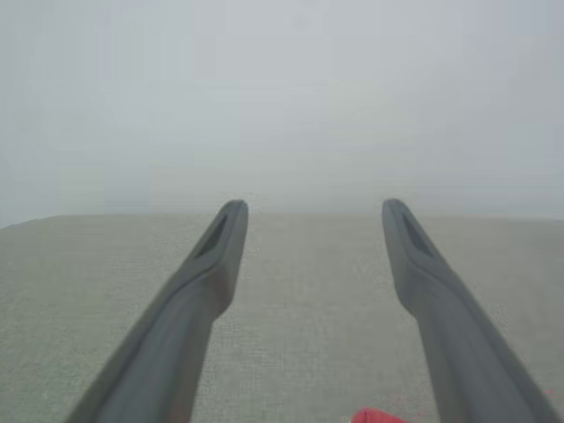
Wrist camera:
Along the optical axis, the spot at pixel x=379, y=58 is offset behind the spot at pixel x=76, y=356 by 0.26 metres.
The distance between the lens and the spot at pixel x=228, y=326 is 0.32 metres.
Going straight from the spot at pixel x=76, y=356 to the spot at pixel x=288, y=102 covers 0.46 metres.
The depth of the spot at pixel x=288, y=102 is 0.60 metres.
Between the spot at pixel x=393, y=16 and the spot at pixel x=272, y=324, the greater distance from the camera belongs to the spot at pixel x=393, y=16.
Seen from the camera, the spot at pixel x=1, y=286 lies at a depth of 0.37 metres.
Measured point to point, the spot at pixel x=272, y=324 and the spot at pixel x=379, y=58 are 0.47 metres apart.
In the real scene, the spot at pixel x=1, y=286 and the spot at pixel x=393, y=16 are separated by 0.62 metres, point to point.
